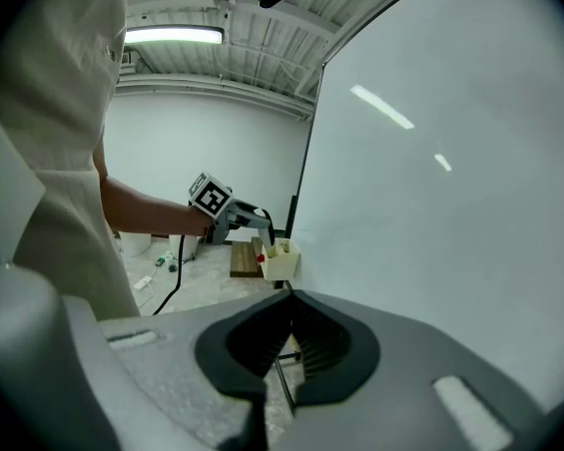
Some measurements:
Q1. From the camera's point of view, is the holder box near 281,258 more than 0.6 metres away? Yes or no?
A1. No

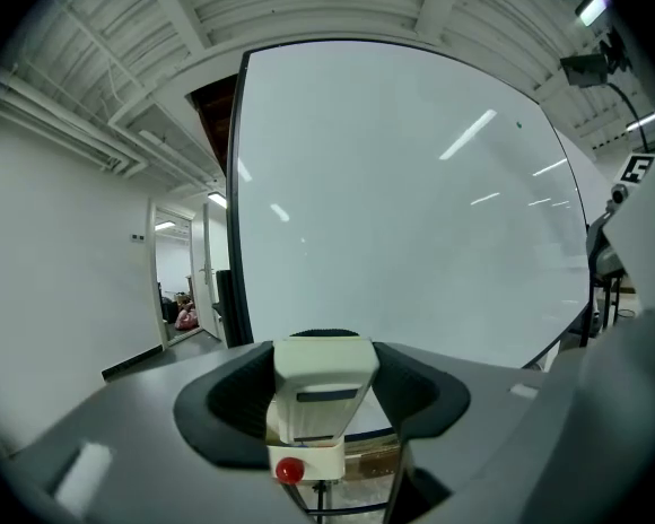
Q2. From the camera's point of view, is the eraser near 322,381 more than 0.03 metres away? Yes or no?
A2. Yes

